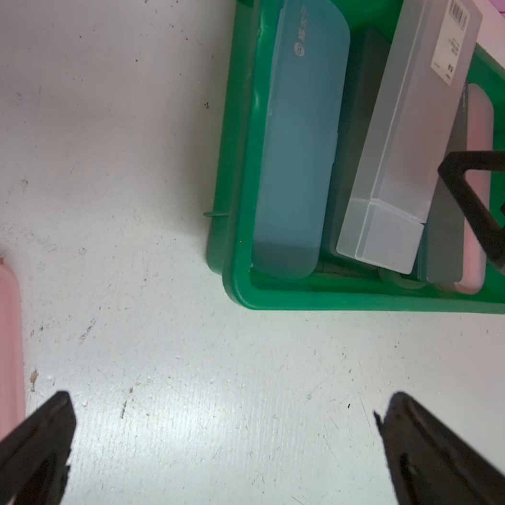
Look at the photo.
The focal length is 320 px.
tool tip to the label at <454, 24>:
0.322 m
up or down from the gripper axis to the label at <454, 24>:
up
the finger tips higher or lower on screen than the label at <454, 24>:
lower
